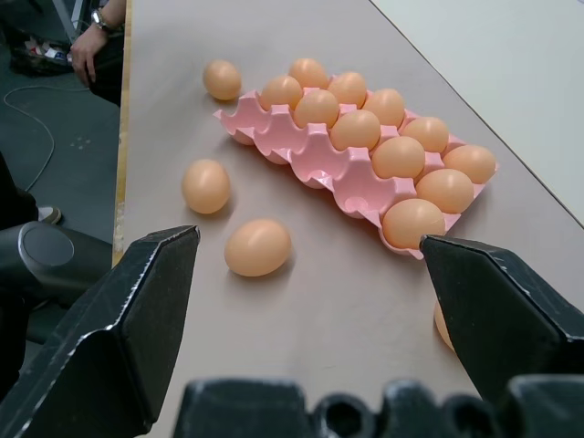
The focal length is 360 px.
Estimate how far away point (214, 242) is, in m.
0.28
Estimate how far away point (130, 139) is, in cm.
35.6
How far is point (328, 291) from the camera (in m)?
0.25
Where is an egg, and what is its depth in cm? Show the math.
Position in the image: (258, 248)
Opposite edges: (225, 259), (289, 237)
Size in the image = sqrt((289 - 225)^2 + (259 - 237)^2) = 68 px
Physical size: about 4.7 cm
Depth = focal length * physical size / size in the image = 360 * 4.7 / 68 = 24.9 cm
